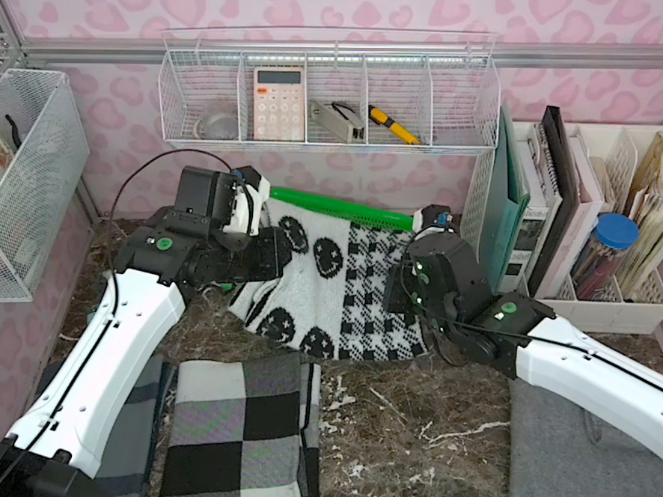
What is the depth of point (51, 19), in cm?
93.8
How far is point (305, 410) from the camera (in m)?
0.92
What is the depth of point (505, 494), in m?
0.84
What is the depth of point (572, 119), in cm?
109.7
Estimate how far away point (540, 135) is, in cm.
96.0
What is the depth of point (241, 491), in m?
0.84
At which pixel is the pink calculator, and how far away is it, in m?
(279, 90), 0.964 m
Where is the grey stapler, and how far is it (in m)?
(349, 127), 0.909 m
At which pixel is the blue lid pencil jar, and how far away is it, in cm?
(596, 275), 98.1 cm
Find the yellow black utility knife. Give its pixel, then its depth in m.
(401, 132), 0.995 m
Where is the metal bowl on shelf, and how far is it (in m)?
(215, 126), 0.963 m
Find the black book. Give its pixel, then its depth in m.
(553, 124), 0.935 m
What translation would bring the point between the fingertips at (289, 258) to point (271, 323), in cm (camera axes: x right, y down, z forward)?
-2.4, 9.1, -1.9
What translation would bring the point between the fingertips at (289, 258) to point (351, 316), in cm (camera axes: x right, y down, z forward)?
9.0, 8.8, 4.7
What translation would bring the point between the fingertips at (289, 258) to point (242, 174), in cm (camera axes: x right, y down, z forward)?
-5.4, -10.7, -8.0
